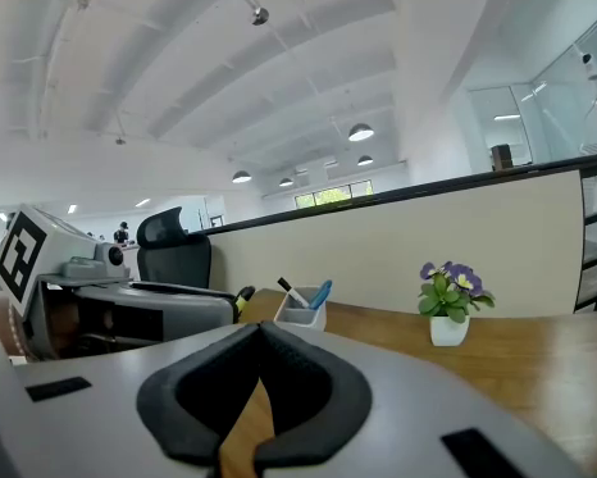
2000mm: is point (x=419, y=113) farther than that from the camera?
yes
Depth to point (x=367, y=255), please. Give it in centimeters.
about 60.3cm
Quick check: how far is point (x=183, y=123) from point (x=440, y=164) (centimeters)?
about 541.3cm
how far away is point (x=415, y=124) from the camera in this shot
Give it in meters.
about 3.440m
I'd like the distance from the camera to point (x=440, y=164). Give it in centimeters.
about 318.2cm
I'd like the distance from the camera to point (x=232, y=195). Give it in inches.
about 229.0in
